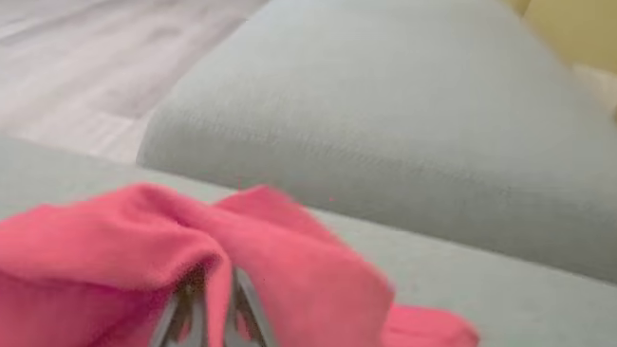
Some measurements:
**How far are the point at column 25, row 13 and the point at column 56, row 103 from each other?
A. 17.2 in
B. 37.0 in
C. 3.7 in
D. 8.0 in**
B

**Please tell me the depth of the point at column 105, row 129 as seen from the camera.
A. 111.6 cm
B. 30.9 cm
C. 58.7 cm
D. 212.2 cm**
A

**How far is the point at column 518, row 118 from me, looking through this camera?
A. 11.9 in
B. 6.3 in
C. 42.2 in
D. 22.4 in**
D

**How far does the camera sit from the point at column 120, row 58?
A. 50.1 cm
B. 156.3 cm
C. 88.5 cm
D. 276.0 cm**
B

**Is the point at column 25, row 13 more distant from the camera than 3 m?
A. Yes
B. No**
B

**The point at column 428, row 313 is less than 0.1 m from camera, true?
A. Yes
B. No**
B

